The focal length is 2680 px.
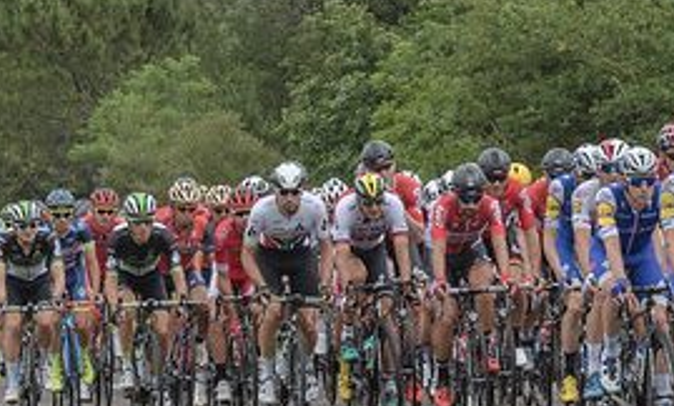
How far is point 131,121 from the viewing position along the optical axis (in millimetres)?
74773

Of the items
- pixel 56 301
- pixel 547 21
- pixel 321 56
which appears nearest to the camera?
pixel 56 301

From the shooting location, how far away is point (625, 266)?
16090 millimetres

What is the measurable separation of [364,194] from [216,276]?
2.25m

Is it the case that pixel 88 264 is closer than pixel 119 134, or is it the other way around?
pixel 88 264

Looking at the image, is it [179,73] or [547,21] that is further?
[179,73]

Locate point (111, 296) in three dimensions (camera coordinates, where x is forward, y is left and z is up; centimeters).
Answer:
(2073, 174, -73)

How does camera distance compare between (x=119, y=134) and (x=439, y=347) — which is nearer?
(x=439, y=347)

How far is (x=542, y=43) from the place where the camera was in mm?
37572

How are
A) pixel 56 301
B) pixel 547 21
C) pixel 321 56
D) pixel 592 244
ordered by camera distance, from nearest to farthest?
pixel 592 244
pixel 56 301
pixel 547 21
pixel 321 56

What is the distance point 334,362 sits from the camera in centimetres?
2054

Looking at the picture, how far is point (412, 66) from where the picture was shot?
49914mm

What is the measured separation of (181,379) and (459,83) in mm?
19507

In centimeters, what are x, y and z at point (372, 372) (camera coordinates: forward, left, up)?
(1903, -25, -120)

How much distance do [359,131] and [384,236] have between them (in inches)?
1565

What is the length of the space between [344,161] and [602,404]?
42898mm

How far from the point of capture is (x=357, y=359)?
19159mm

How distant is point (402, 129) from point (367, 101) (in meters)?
12.9

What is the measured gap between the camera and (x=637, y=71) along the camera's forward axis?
37.0m

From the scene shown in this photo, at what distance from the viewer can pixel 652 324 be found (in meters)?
15.3

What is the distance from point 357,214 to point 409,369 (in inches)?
45.7

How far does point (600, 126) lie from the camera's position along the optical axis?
1456 inches

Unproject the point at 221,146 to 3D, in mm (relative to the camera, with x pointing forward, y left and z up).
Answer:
(65597, 2817, 1377)
